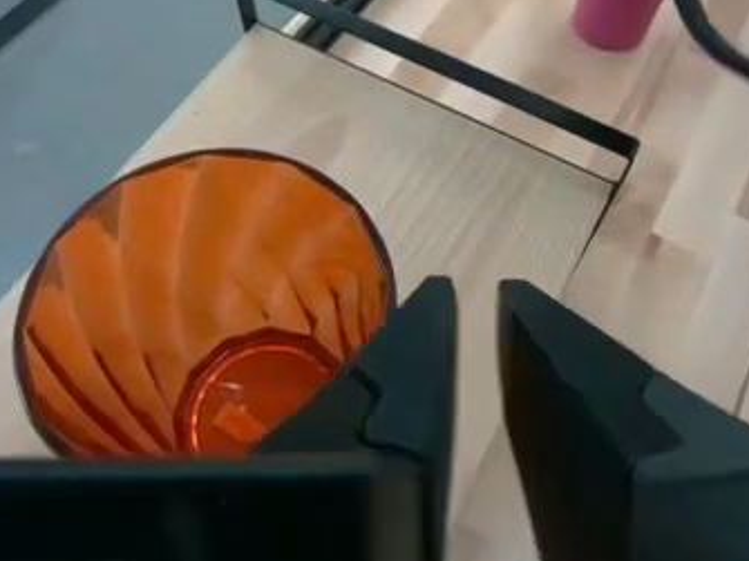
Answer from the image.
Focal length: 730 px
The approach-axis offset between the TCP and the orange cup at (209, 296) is 11.6 cm.
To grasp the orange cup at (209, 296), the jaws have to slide left.
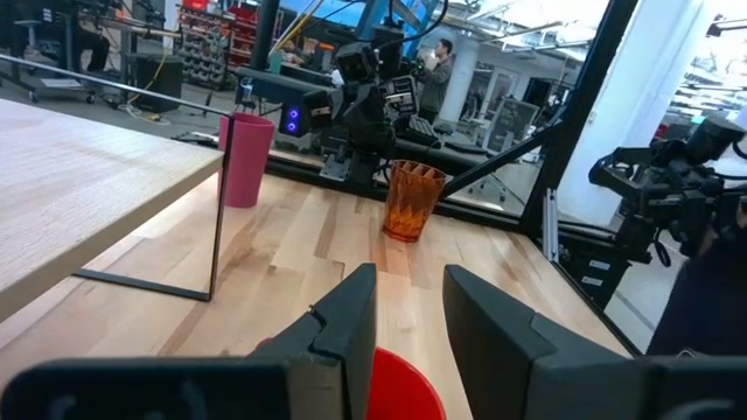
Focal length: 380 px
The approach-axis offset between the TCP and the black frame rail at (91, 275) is 20.4 cm.
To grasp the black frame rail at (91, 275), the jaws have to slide left.
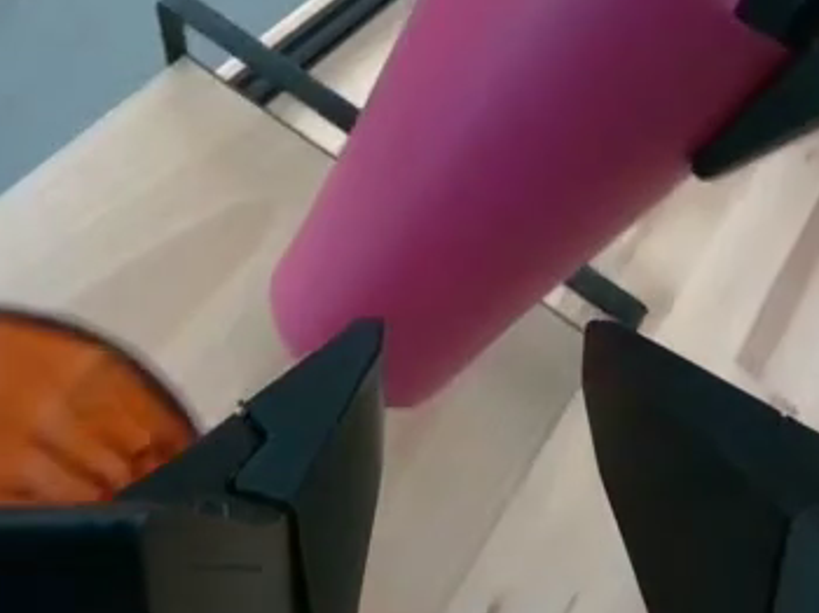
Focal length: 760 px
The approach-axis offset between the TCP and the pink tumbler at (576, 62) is 4.1 cm.
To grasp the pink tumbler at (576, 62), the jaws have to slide right.
